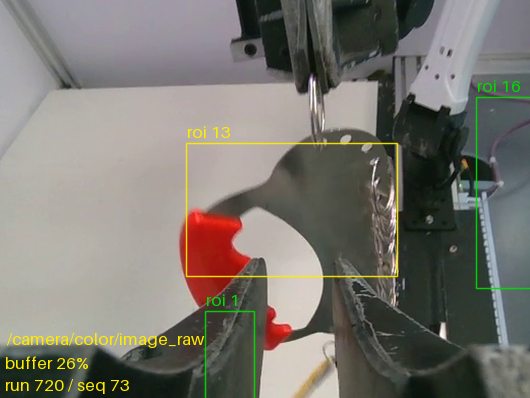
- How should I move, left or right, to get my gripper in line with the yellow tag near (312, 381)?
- right
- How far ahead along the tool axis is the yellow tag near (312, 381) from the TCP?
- about 94 millimeters
